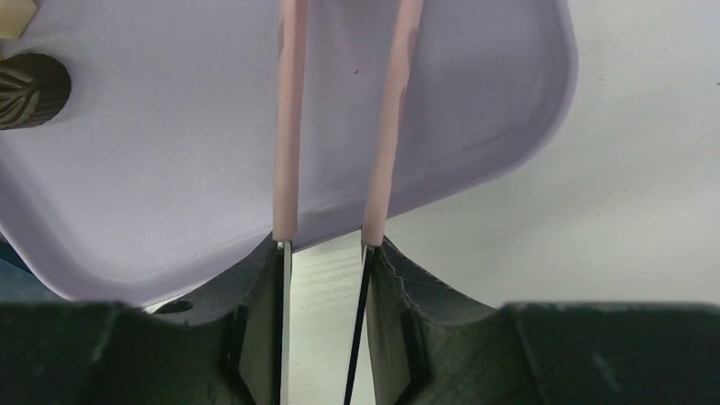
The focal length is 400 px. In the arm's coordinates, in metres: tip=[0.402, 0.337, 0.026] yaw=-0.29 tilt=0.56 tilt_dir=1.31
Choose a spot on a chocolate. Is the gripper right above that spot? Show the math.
Chocolate: pixel (15, 93)
Where the gripper would land: (326, 212)
Offset right in the picture ~ -0.114 m
Offset up in the picture ~ 0.049 m
Picture right, in the arm's axes = (cos(yaw), sin(yaw)) = (cos(-0.29), sin(-0.29)) = (0.958, -0.286)
Picture up, in the arm's axes = (-sin(yaw), cos(yaw)) = (0.286, 0.958)
Move = offset right * picture right + offset up * picture up = -0.114 * (0.958, -0.286) + 0.049 * (0.286, 0.958) = (-0.095, 0.080) m
Target = tip + move = (0.402, 0.337) + (-0.095, 0.080) = (0.307, 0.417) m
Length of the move = sqrt((-0.095)**2 + 0.080**2) = 0.124 m
Lined up (within 0.02 m)? 0.124 >= 0.02, so no
